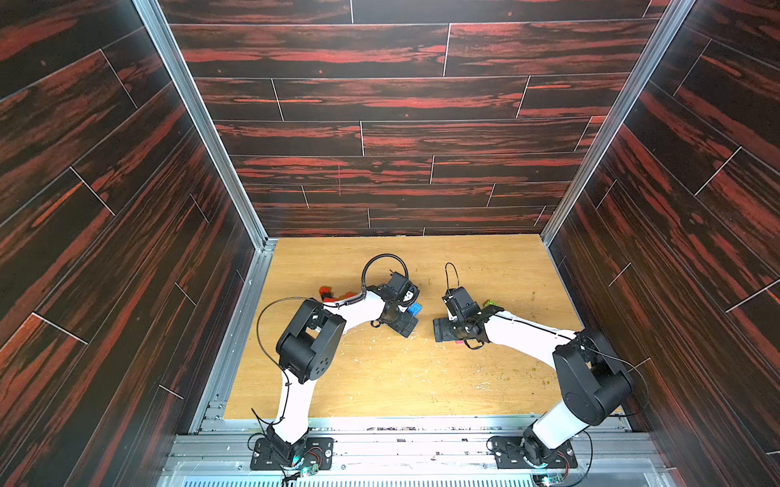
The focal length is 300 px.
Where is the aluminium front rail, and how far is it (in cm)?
(369, 451), 76.4 cm
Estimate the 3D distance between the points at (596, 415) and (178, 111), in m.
1.139
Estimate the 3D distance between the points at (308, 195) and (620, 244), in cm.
100.4
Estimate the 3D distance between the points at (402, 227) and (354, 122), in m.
0.454
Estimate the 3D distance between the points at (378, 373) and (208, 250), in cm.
63.9
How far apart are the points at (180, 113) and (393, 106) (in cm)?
57.7
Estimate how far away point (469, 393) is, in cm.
85.8
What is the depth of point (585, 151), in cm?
95.6
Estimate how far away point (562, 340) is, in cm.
50.4
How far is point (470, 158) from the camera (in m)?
0.959
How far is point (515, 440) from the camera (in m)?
0.765
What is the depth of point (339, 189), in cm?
105.4
